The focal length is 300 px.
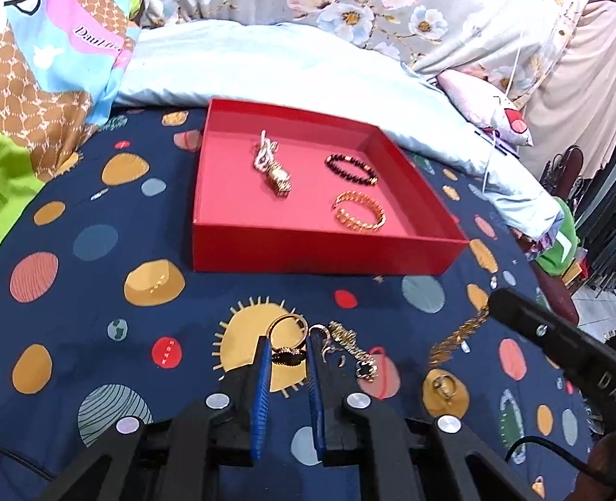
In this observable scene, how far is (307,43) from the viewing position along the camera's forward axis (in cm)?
87.8

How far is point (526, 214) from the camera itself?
1.988 ft

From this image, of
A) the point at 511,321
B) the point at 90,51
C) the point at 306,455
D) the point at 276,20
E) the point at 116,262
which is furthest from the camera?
the point at 276,20

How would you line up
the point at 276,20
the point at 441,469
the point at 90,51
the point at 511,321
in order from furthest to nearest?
the point at 276,20, the point at 90,51, the point at 511,321, the point at 441,469

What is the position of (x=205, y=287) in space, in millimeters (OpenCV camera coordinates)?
(-73, 25, 200)

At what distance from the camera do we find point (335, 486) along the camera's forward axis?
0.437ft

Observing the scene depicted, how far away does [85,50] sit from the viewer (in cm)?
30.6

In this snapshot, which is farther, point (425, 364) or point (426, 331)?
point (426, 331)

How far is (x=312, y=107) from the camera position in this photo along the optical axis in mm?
421

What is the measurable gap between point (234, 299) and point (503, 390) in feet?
0.835

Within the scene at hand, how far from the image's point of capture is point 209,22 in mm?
787

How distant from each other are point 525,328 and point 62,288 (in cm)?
29.0

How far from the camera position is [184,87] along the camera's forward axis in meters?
0.367

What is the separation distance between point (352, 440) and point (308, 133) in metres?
0.387

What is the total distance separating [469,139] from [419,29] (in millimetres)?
649

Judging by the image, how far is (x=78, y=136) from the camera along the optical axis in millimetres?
267

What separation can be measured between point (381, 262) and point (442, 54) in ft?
4.057

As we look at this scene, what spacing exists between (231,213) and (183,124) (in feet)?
0.643

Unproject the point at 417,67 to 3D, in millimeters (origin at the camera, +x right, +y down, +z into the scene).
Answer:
(483, -794, 1052)

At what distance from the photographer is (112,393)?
13.0cm

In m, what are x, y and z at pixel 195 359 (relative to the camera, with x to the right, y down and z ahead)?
(-0.068, 0.066, 0.164)

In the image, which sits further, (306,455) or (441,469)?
(306,455)

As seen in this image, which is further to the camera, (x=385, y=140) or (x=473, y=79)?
(x=473, y=79)
